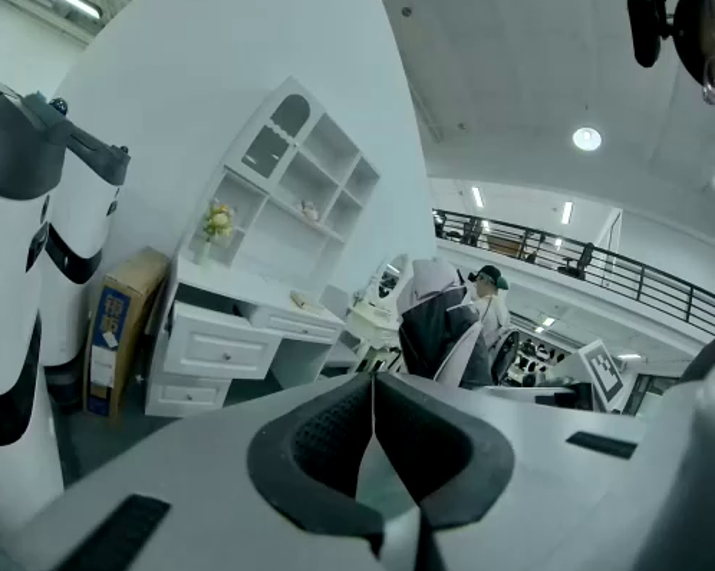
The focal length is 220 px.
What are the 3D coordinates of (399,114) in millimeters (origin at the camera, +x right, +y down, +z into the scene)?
(434, -1853, 1906)

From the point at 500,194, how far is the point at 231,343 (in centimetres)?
674.9

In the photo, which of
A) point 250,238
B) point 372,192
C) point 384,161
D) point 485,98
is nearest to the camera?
point 250,238

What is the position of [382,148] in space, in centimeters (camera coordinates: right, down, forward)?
(24.1, -139.7, 194.7)

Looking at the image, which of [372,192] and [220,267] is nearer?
[220,267]

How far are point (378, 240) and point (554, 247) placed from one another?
4719 mm

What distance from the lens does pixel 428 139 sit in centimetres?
497.6

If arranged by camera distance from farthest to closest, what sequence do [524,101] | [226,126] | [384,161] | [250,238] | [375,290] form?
[524,101], [375,290], [384,161], [250,238], [226,126]

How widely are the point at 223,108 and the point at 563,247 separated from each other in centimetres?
626.2

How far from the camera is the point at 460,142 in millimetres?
4853

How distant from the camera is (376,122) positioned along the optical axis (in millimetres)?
1770

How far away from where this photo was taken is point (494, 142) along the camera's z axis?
14.199 ft

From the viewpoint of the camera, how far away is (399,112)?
1.895 m

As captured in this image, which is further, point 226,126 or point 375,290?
point 375,290

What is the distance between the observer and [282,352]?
1879 millimetres

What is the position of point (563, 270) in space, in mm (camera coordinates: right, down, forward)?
(4682, -268, 3729)

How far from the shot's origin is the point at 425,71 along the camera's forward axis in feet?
11.186

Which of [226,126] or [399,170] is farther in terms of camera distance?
[399,170]

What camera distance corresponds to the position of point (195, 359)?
657mm

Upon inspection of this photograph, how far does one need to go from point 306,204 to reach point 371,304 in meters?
1.544

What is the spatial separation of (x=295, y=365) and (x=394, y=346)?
1229mm

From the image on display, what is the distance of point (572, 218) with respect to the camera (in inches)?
153.42

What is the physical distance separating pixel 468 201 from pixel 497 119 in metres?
2.412
